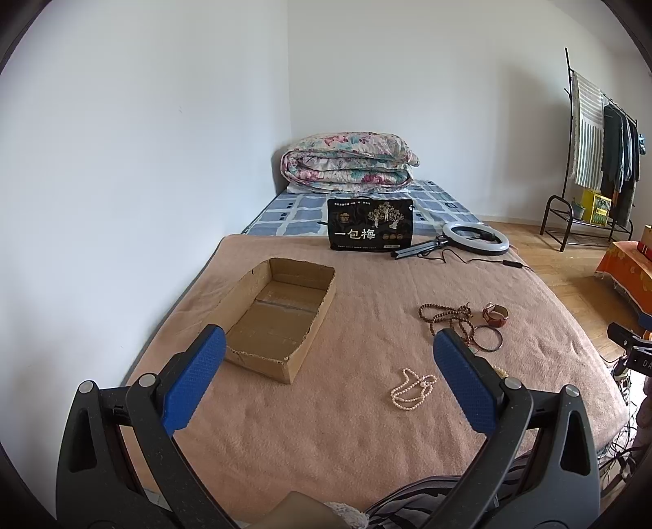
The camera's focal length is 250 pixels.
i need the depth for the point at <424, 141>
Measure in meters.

I'd estimate 1.607 meters.

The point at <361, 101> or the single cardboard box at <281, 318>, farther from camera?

the point at <361, 101>

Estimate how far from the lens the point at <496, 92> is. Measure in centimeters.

131.5 centimeters.

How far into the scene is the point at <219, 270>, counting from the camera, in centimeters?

Around 64.2 centimeters.

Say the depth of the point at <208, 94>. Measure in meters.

Depth: 0.581 meters.

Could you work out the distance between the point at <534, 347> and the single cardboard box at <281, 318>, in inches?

Straight line: 20.5 inches.

